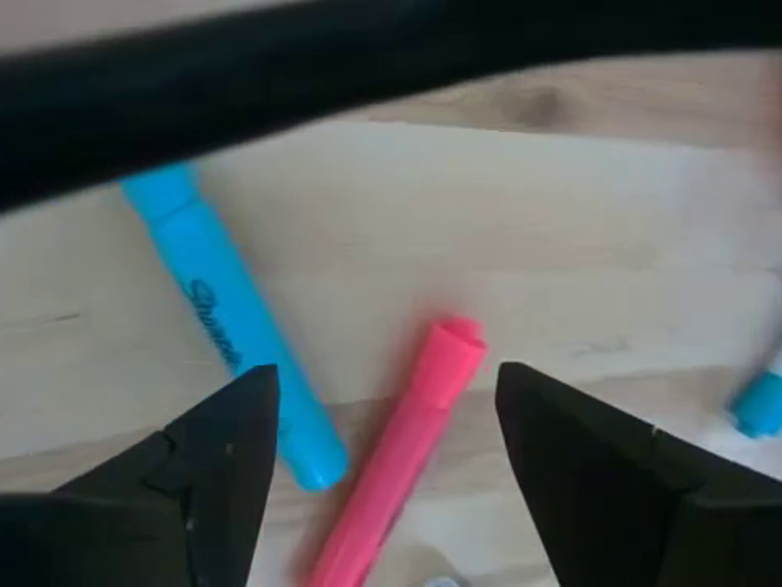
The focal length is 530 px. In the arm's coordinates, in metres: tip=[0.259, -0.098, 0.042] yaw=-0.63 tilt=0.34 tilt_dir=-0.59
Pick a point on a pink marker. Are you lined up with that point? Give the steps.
Pink marker: pixel (411, 441)
Going straight down, the gripper lands at: (318, 305)
Offset right in the picture ≈ 0.026 m
Offset up in the picture ≈ -0.044 m
Picture right, in the arm's axes = (cos(yaw), sin(yaw)) = (cos(-0.63), sin(-0.63)) = (0.808, -0.589)
Picture up, in the arm's axes = (-sin(yaw), cos(yaw)) = (0.589, 0.808)
Move = offset right × picture right + offset up × picture up = 0.026 × (0.808, -0.589) + (-0.044) × (0.589, 0.808) = (-0.005, -0.051) m
Target = tip + move = (0.259, -0.098) + (-0.005, -0.051) = (0.254, -0.149) m
Distance to move = √((-0.005)² + (-0.051)²) = 0.051 m
Lined up (within 0.02 m)? 0.051 ≥ 0.02, so no
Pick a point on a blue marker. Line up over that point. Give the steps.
Blue marker: pixel (228, 333)
Going straight down, the gripper lands at: (318, 305)
Offset right in the picture ≈ -0.029 m
Offset up in the picture ≈ 0.000 m
Picture right, in the arm's axes = (cos(yaw), sin(yaw)) = (cos(-0.63), sin(-0.63)) = (0.808, -0.589)
Picture up, in the arm's axes = (-sin(yaw), cos(yaw)) = (0.589, 0.808)
Move = offset right × picture right + offset up × picture up = -0.029 × (0.808, -0.589) + 0.000 × (0.589, 0.808) = (-0.023, 0.017) m
Target = tip + move = (0.259, -0.098) + (-0.023, 0.017) = (0.236, -0.081) m
Distance to move = √((-0.023)² + 0.017²) = 0.029 m
Lined up to begin with (within 0.02 m)? 0.029 ≥ 0.02, so no
